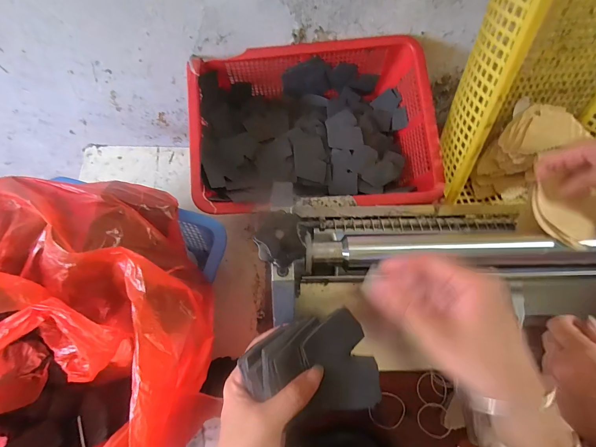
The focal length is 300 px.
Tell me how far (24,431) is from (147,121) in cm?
57.8

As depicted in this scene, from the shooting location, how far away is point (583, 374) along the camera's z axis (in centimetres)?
27.8

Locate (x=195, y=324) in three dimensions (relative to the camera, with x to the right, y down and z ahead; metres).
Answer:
(-0.110, 0.108, 0.326)

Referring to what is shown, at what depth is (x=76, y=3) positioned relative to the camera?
422 millimetres

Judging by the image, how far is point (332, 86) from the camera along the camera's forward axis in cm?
59.5

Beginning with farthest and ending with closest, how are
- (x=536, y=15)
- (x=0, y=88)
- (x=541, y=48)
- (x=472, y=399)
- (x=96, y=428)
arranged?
(x=0, y=88), (x=541, y=48), (x=96, y=428), (x=536, y=15), (x=472, y=399)

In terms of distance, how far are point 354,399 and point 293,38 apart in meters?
0.528

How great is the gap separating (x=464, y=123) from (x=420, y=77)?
11.4 cm

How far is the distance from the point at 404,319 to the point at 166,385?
0.232m

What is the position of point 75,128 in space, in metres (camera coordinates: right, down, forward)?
(-0.508, -0.217, 0.694)

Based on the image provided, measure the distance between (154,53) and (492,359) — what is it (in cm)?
61.6

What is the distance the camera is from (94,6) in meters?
0.428

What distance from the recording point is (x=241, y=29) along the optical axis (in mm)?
491

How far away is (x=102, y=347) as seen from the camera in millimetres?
265

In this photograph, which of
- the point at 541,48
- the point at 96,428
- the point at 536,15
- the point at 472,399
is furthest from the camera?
the point at 541,48

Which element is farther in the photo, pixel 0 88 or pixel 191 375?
pixel 0 88

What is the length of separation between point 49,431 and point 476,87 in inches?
27.44

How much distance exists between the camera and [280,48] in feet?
1.729

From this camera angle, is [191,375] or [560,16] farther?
[560,16]

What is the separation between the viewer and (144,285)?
0.288 meters

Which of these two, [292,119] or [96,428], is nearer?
[96,428]

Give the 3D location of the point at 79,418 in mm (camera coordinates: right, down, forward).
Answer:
(-264, 235, 367)

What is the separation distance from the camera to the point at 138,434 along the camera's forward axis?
0.892 feet
